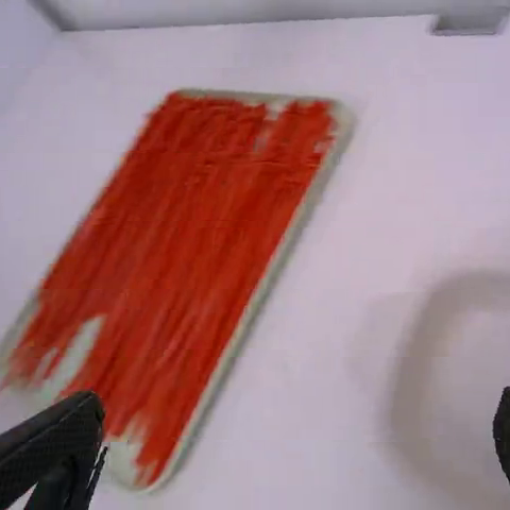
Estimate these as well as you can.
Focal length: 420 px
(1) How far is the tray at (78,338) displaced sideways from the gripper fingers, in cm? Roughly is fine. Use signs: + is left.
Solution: +21
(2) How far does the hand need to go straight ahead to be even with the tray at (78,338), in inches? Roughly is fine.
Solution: 10
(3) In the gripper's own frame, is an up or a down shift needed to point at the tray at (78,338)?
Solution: down
